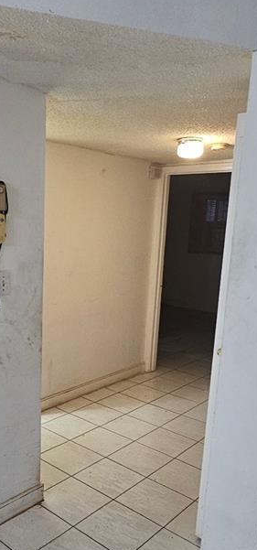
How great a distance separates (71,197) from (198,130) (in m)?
1.13

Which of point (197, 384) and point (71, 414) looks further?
point (197, 384)

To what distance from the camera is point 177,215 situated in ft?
25.0

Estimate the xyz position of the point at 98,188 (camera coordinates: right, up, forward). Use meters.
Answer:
(-0.25, 0.68, 3.78)

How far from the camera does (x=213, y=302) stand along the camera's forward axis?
24.4 feet

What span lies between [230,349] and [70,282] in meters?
2.11

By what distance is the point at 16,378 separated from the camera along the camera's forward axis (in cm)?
215

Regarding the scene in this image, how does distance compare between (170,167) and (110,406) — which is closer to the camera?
(110,406)

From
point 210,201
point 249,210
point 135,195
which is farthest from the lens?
point 210,201

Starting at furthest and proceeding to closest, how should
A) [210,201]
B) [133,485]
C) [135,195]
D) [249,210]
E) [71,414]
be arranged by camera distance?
1. [210,201]
2. [135,195]
3. [71,414]
4. [133,485]
5. [249,210]

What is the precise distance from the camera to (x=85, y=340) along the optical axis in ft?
12.7

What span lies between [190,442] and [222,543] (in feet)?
4.68

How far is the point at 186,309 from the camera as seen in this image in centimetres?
785

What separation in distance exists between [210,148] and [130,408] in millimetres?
2083

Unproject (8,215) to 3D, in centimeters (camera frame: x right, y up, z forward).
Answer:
(-53, 26, 202)

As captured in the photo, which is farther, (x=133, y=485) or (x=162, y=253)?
(x=162, y=253)

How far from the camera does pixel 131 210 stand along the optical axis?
165 inches

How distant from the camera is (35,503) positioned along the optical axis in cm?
229

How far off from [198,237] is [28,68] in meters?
5.87

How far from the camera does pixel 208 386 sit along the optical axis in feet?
14.2

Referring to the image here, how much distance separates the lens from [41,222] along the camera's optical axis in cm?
218

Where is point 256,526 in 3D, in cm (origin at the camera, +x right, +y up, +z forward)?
(47, -92, 164)

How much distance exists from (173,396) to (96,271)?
1297 mm
